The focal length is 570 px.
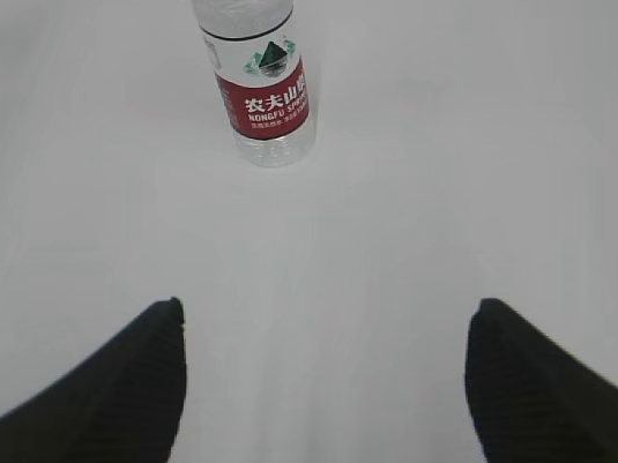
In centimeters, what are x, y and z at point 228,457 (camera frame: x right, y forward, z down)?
(-4.4, 32.3, 12.4)

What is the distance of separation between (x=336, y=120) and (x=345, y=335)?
191 millimetres

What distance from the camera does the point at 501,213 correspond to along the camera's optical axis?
1.292 ft

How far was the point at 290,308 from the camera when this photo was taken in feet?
1.21

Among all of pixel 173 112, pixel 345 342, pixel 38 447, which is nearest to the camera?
pixel 38 447

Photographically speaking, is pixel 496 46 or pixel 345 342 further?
pixel 496 46

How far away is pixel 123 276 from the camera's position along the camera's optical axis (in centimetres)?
39.8

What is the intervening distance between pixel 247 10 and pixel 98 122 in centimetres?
22.0

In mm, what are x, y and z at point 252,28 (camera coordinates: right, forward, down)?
(-34, 337, -122)

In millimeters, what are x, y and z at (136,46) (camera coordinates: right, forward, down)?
(-166, 547, -179)

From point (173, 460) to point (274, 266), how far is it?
13.2 centimetres

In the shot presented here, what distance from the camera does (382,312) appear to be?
0.36m

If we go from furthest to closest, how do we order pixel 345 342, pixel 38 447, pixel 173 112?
pixel 173 112
pixel 345 342
pixel 38 447

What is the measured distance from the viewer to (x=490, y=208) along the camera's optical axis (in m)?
0.40

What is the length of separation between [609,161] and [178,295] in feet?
1.06

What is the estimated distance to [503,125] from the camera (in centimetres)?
44.0

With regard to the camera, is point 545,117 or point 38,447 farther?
point 545,117

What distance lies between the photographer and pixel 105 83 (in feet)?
1.71

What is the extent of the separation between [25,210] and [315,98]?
0.804 ft

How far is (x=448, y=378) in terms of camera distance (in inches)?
13.12

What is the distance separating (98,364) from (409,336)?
28.0cm

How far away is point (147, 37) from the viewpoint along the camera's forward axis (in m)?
0.55

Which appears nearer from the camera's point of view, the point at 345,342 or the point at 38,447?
the point at 38,447
